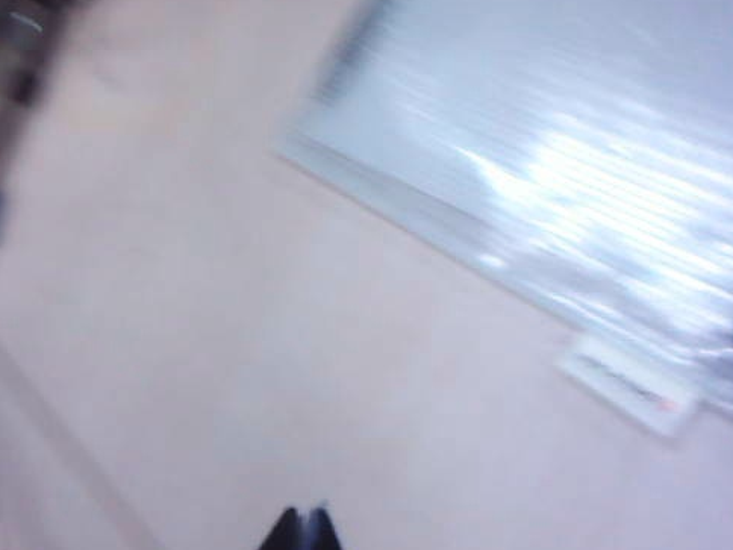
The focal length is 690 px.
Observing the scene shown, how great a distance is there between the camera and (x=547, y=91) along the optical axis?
0.915ft

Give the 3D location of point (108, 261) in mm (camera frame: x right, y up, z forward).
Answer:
(-146, 8, 392)

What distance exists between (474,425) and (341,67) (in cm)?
19.5

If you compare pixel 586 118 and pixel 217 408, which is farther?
pixel 217 408

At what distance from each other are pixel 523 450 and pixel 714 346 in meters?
0.070

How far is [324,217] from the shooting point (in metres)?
0.319

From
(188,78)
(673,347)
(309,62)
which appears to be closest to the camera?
(673,347)

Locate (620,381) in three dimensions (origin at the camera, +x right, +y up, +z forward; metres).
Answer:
(0.084, -0.035, 0.228)

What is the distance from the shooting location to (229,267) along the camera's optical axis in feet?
1.115

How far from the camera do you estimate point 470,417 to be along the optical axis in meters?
0.250

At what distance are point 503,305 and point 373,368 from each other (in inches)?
2.33

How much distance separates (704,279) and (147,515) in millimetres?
251

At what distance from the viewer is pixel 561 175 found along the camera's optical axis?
26.3cm

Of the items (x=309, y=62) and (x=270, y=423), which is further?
(x=309, y=62)

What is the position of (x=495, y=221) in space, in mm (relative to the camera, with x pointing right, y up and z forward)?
(51, 21, 271)

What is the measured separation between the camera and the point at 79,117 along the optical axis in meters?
0.461

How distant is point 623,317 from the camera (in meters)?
0.234

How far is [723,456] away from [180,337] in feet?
0.789

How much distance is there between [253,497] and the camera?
288 mm

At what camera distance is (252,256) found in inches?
13.16

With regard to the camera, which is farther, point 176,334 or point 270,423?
point 176,334

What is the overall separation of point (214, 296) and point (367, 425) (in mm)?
112

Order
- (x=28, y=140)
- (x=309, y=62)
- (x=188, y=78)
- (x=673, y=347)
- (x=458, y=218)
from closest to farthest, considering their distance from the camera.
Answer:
(x=673, y=347) < (x=458, y=218) < (x=309, y=62) < (x=188, y=78) < (x=28, y=140)
